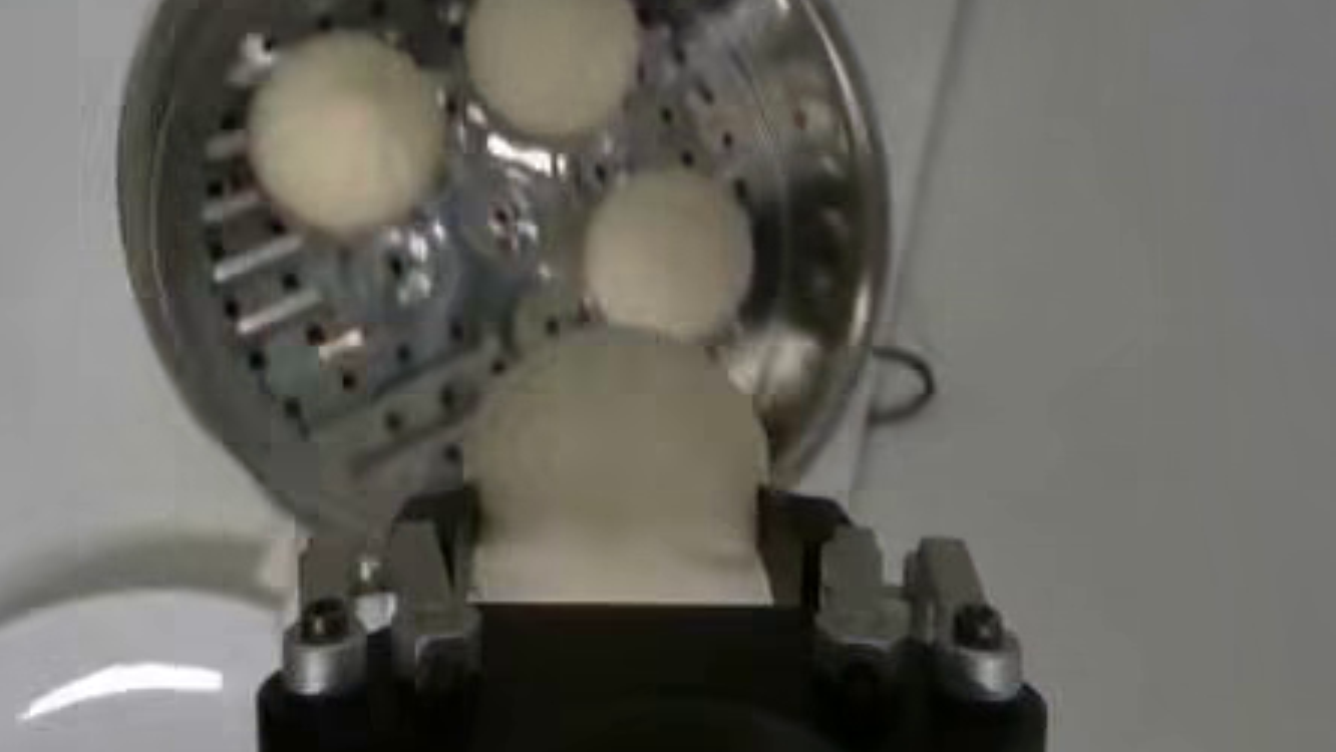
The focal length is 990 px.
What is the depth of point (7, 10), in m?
0.507
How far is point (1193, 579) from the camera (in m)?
0.415
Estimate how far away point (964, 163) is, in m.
0.658
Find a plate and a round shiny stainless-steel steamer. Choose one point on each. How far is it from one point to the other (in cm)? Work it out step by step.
Plate: at (73, 726), depth ~ 46.8 cm
Round shiny stainless-steel steamer: at (335, 344), depth ~ 39.6 cm
Offset in the image plane ~ 23.6 cm
Depth offset = 46.8 - 39.6 = 7.2 cm
Straight-line distance = sqrt(offset in the image plane**2 + depth offset**2) = sqrt(23.6**2 + 7.2**2) = 24.7 cm
